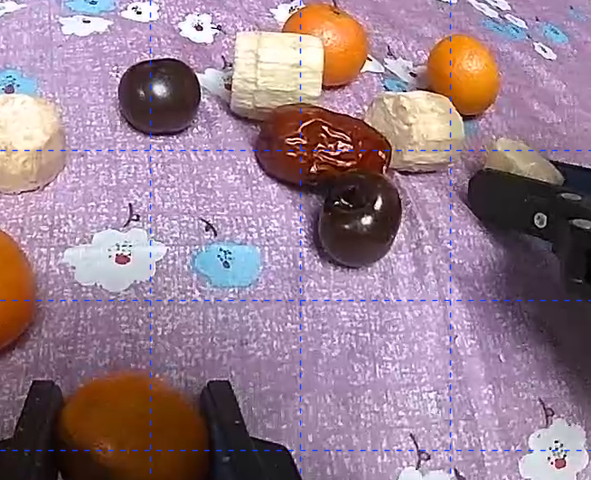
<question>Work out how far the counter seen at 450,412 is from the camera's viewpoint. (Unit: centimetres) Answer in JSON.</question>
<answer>{"answer_cm": 15.2}</answer>
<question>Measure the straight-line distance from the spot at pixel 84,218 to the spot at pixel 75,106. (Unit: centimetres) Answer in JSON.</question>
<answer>{"answer_cm": 5.3}</answer>
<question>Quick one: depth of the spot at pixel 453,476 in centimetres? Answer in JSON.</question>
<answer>{"answer_cm": 14.0}</answer>
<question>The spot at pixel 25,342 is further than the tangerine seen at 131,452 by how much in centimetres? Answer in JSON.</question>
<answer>{"answer_cm": 3.6}</answer>
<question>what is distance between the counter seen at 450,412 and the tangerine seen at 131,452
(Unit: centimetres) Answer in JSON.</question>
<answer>{"answer_cm": 9.7}</answer>
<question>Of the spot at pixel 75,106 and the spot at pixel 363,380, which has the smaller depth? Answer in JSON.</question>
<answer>{"answer": "spot at pixel 363,380"}</answer>
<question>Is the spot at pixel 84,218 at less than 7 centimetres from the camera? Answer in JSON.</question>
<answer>{"answer": false}</answer>
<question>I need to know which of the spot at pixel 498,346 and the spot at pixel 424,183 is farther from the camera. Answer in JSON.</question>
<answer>{"answer": "spot at pixel 424,183"}</answer>
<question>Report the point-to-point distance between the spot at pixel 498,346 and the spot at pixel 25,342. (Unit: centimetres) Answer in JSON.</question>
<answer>{"answer_cm": 14.3}</answer>
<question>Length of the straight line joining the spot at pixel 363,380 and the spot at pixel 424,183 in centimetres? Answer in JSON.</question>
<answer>{"answer_cm": 8.9}</answer>
